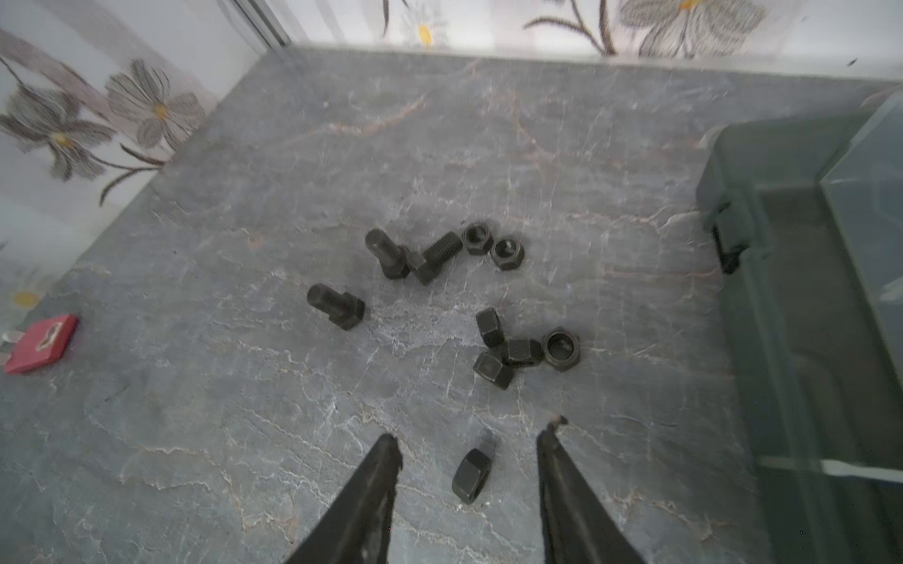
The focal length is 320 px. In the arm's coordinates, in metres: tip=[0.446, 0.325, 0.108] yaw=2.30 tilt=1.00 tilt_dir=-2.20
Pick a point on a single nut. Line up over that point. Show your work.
Single nut: at (471, 476)
Going straight down, the gripper lands at: (514, 454)
Offset right in the image: about -0.019 m
Offset up in the image: about -0.008 m
Image right, in the arm's axes = (cos(yaw), sin(yaw)) = (cos(2.30), sin(2.30)) = (-0.666, 0.746)
Image up, in the arm's axes = (-sin(yaw), cos(yaw)) = (-0.746, -0.666)
Move = offset right * image right + offset up * image up = -0.019 * (-0.666, 0.746) + (-0.008) * (-0.746, -0.666) = (0.019, -0.009) m
New position = tip + move = (0.446, 0.325) + (0.019, -0.009) = (0.465, 0.316) m
Distance to move = sqrt(0.019^2 + (-0.009)^2) = 0.021 m
Lined up to begin with (within 0.02 m)? 0.021 >= 0.02, so no
